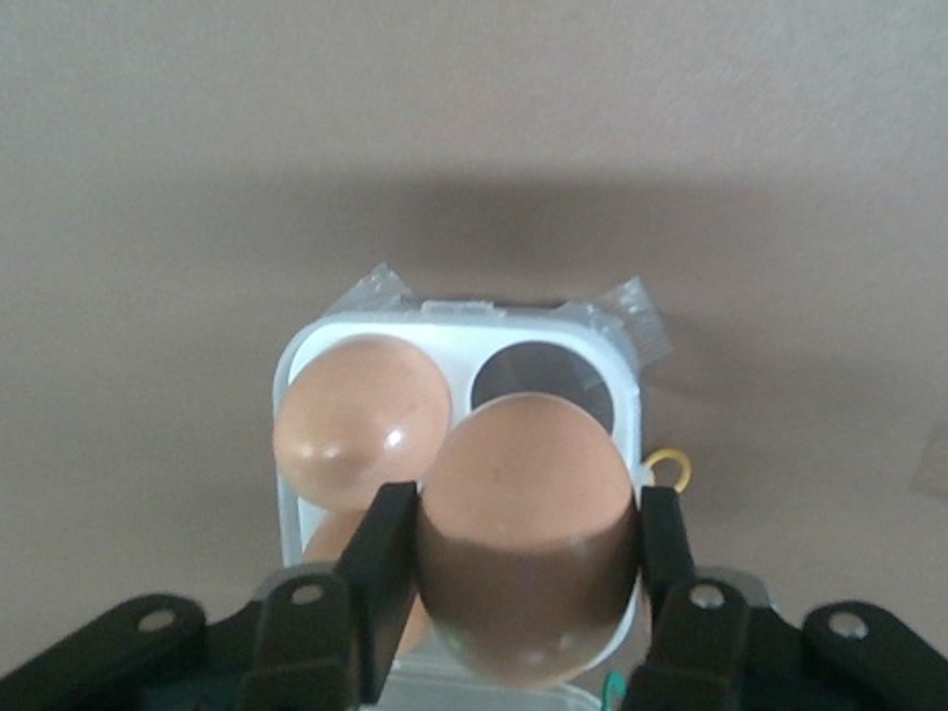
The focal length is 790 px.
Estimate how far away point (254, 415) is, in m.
0.26
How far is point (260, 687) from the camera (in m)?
0.09
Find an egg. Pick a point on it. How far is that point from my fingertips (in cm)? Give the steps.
Where the fingertips would meet: pixel (533, 532), depth ≈ 16.4 cm
Egg: pixel (524, 536), depth ≈ 13.7 cm
Forward = object depth - fingertip depth = 13.7 - 16.4 = -2.7 cm
Right of the fingertips ≈ 0.0 cm
Down from the fingertips ≈ -0.9 cm
Total distance = sqrt(forward^2 + right^2 + down^2) = sqrt((-2.7)^2 + 0.0^2 + (-0.9)^2) = 2.8 cm
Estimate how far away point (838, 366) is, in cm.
23.8
